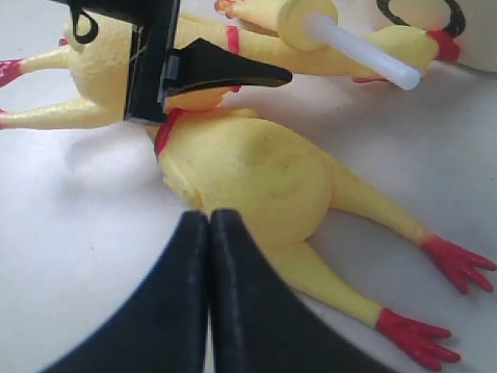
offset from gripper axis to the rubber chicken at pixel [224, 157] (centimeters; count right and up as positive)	1.2, -6.7
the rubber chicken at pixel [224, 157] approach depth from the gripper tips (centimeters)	19.0
